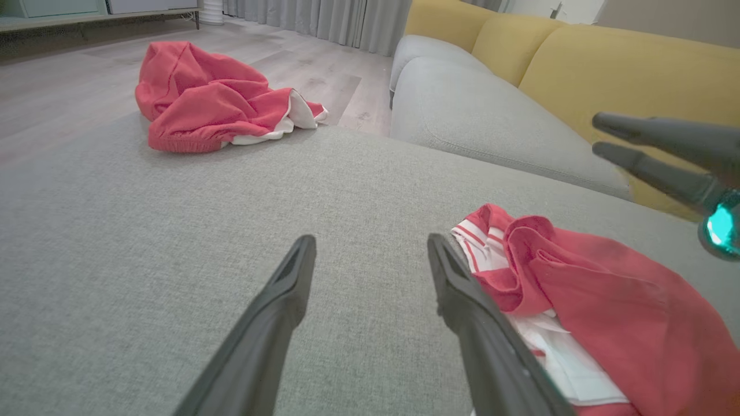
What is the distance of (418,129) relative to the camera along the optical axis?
2.151 feet

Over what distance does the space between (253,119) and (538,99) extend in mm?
1345

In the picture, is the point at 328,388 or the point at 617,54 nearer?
the point at 328,388

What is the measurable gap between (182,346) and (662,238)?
0.54 meters

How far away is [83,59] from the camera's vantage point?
4.401 feet

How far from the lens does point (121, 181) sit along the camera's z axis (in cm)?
23.6

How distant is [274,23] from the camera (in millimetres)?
3167

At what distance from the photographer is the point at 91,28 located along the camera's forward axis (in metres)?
1.75

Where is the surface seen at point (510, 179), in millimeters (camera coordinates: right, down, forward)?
(195, -57, 393)

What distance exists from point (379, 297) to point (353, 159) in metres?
0.19

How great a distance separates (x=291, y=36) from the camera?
2965 mm

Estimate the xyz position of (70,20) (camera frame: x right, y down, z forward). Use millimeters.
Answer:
(-1534, -1024, 1319)

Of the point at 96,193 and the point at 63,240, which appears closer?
the point at 63,240

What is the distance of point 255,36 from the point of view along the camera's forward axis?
2.55m

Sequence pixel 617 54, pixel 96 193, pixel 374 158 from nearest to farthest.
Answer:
pixel 96 193, pixel 374 158, pixel 617 54

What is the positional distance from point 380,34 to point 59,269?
365.9 cm

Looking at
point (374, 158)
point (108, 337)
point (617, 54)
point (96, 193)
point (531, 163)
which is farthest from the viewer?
point (617, 54)

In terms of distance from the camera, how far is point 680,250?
0.34 meters

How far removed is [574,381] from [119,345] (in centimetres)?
26.2

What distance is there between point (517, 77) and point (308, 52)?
5.961 ft

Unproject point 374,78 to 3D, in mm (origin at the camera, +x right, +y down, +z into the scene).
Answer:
(34, -1157, 2283)

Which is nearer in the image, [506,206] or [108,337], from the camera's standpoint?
[108,337]

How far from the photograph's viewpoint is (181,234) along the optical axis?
0.667 feet
